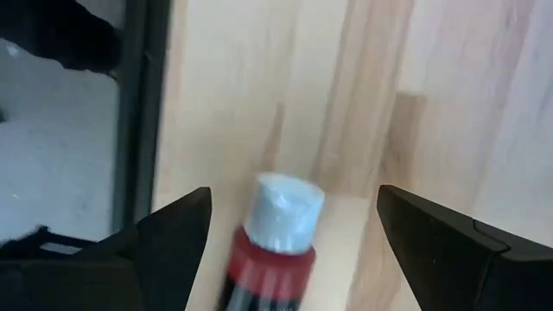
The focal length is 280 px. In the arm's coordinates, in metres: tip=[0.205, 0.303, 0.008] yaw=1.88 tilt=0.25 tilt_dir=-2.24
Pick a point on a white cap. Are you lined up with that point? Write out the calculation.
White cap: pixel (281, 223)
Spot straight below the gripper: (302, 200)
Gap right in the picture ~ -0.007 m
Gap up in the picture ~ -0.005 m
Picture right, in the arm's axes = (cos(yaw), sin(yaw)) = (cos(1.88), sin(1.88)) = (-0.304, 0.953)
Picture up, in the arm's axes = (-sin(yaw), cos(yaw)) = (-0.953, -0.304)
Move = gap right * picture right + gap up * picture up = -0.007 * (-0.304, 0.953) + (-0.005) * (-0.953, -0.304) = (0.007, -0.005) m
Goal = tip + move = (0.205, 0.303) + (0.007, -0.005) = (0.212, 0.298) m
Distance to move = sqrt(0.007**2 + (-0.005)**2) = 0.009 m
Lined up (within 0.02 m)? 0.009 < 0.02, so yes
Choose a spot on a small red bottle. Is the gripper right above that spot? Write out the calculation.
Small red bottle: pixel (271, 262)
Spot straight below the gripper: (302, 200)
Gap right in the picture ~ -0.010 m
Gap up in the picture ~ -0.019 m
Picture right, in the arm's axes = (cos(yaw), sin(yaw)) = (cos(1.88), sin(1.88)) = (-0.304, 0.953)
Picture up, in the arm's axes = (-sin(yaw), cos(yaw)) = (-0.953, -0.304)
Move = gap right * picture right + gap up * picture up = -0.010 * (-0.304, 0.953) + (-0.019) * (-0.953, -0.304) = (0.021, -0.004) m
Goal = tip + move = (0.205, 0.303) + (0.021, -0.004) = (0.226, 0.299) m
Distance to move = sqrt(0.021**2 + (-0.004)**2) = 0.021 m
Lined up (within 0.02 m)? 0.021 >= 0.02, so no
